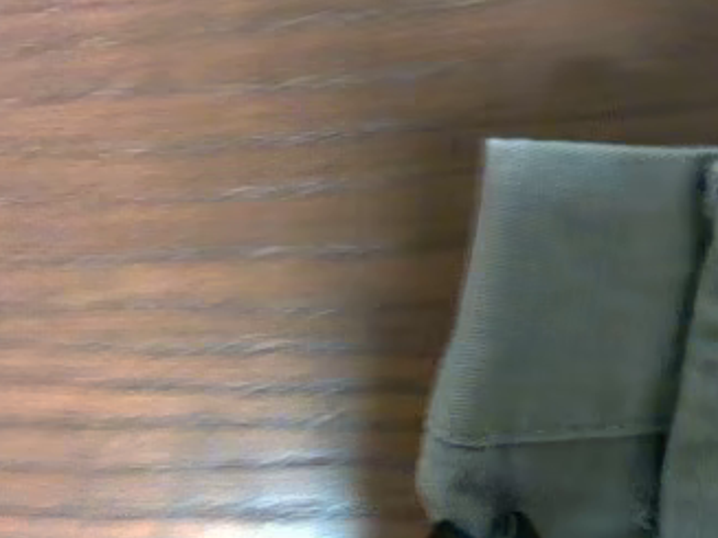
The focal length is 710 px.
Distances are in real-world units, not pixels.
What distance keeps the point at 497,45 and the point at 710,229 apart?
1.53 inches

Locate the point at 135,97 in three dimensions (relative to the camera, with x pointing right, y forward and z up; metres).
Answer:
(-0.032, 0.114, 0.025)

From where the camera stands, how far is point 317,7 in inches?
4.19

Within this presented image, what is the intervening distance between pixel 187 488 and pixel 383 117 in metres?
0.063

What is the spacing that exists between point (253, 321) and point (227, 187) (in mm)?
20

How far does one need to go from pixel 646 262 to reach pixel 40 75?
9.3 centimetres

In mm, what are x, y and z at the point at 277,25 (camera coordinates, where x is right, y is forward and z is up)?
(-11, 108, 35)

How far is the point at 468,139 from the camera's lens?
0.101 m

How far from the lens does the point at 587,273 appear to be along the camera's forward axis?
0.093 meters

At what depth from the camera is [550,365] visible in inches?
3.75

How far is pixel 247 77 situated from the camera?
0.109 meters

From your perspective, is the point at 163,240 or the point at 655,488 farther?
the point at 163,240

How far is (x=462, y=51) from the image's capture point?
10.1 cm

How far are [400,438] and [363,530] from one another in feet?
0.050

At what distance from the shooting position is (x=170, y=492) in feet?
0.369

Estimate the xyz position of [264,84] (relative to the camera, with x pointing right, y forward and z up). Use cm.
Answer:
(-1.3, 10.8, 2.6)

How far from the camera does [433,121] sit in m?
0.102

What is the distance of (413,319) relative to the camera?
10.3 cm

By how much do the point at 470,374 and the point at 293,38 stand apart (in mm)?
54
